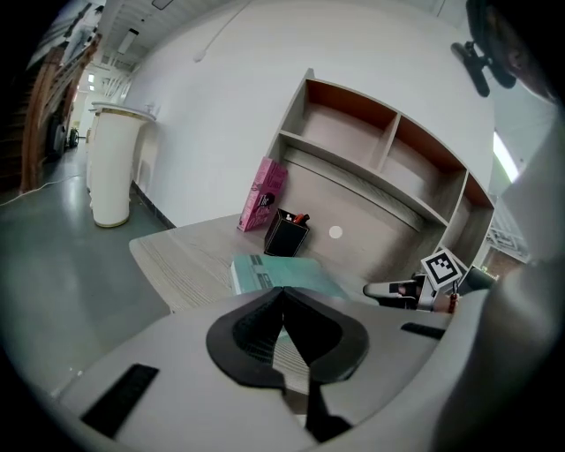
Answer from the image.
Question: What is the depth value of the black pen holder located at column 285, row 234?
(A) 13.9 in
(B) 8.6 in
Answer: (A) 13.9 in

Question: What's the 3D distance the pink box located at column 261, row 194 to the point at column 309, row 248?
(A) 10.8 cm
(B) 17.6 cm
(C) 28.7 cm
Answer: (C) 28.7 cm

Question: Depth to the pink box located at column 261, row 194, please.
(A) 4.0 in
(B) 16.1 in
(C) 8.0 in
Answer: (B) 16.1 in

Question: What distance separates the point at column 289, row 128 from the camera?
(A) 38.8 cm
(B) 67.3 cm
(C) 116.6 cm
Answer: (A) 38.8 cm

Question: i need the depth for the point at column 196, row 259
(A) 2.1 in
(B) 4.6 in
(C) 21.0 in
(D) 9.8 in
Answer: (D) 9.8 in

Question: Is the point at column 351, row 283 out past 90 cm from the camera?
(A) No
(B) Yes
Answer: (A) No

